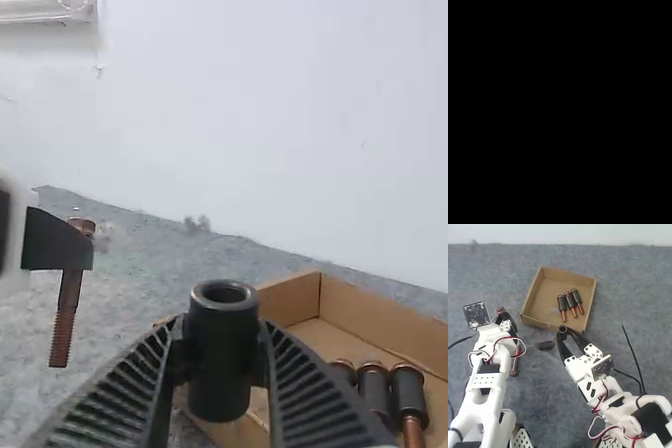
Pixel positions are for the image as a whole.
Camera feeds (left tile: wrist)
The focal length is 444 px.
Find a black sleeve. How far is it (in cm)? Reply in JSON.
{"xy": [221, 345], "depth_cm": 11.1}
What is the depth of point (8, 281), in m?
0.154
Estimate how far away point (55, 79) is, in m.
0.625
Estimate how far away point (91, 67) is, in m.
0.584
